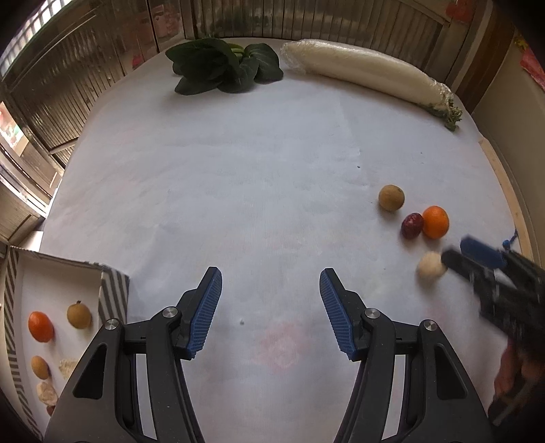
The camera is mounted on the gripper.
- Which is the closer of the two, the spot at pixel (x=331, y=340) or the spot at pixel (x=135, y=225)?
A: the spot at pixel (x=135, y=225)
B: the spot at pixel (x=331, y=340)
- B
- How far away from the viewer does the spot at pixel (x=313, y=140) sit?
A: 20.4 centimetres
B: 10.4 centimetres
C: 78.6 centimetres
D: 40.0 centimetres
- A
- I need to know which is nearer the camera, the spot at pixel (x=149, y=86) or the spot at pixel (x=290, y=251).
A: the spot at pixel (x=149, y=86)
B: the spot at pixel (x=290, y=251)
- B
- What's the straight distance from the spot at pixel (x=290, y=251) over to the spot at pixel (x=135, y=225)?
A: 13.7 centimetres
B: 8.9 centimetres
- A
